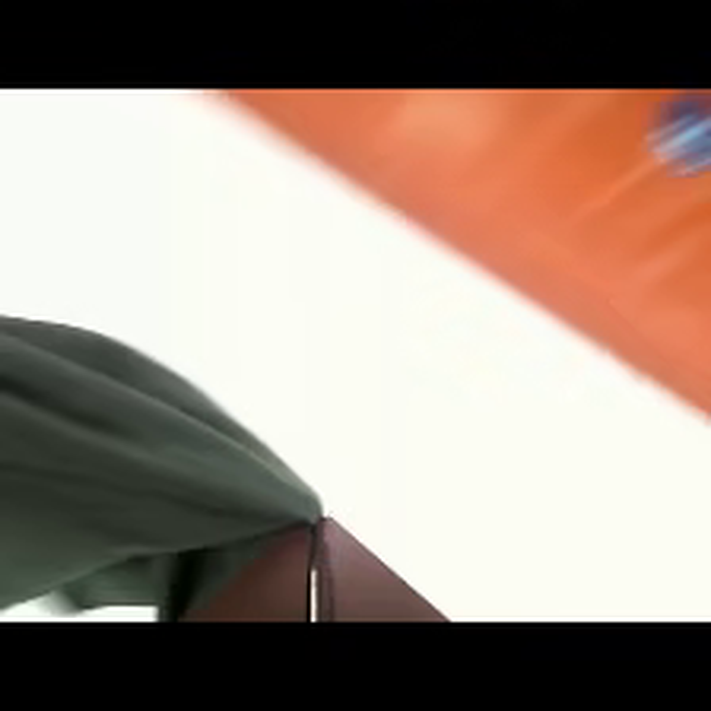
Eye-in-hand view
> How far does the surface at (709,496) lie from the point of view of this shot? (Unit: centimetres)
Close to 72.5 cm.
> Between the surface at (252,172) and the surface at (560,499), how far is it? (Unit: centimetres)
Approximately 39.8 cm.
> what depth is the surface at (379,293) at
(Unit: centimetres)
62.8 cm from the camera.
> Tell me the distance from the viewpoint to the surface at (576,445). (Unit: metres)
Roughly 0.677 m.
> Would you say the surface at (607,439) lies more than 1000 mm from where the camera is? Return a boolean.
False
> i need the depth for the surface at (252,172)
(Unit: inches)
Approximately 23.4 in.
